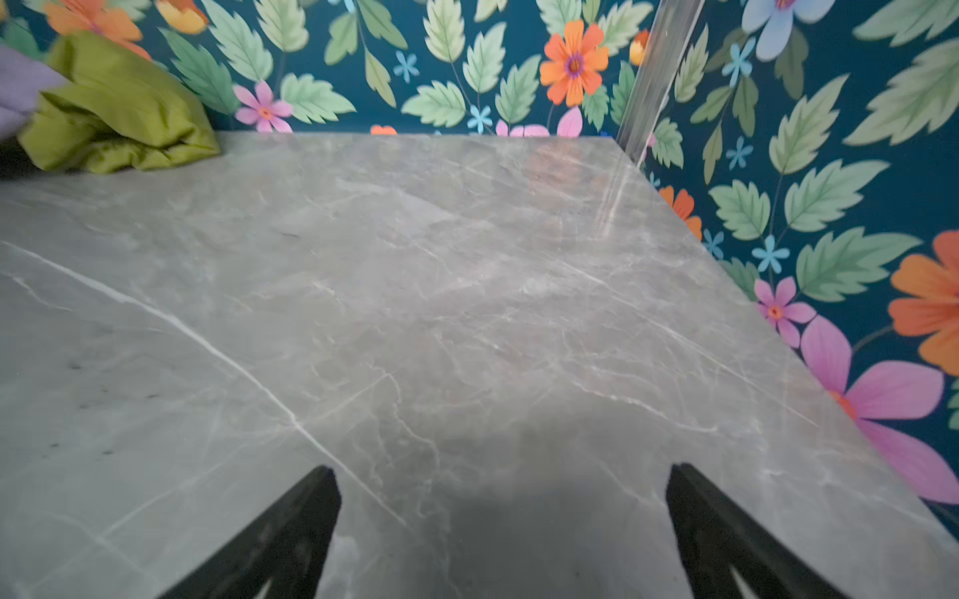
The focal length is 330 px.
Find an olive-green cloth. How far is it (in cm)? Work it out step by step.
Pixel: (121, 117)
Opposite edges: (108, 172), (150, 61)
Size in the image = √((150 - 108)² + (172 - 61)²) = 119 px
Real size ≈ 9.9 cm
Depth = focal length · real size / size in the image = 330 · 9.9 / 119 = 27.5 cm
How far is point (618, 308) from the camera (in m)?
0.25
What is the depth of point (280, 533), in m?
0.07
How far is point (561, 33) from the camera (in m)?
0.39
